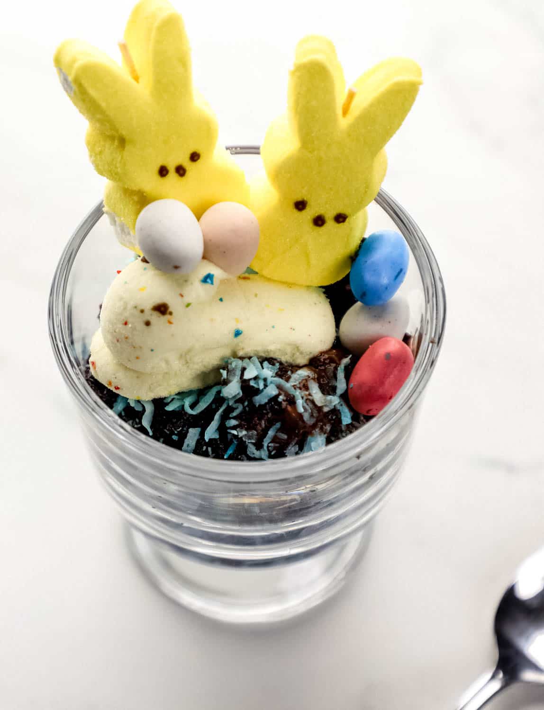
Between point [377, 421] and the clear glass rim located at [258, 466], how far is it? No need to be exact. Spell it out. Three centimetres
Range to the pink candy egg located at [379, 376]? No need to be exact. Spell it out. Twenty-five centimetres
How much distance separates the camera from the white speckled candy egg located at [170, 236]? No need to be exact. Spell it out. Twenty-three centimetres
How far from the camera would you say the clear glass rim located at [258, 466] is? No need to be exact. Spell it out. Twenty-four centimetres
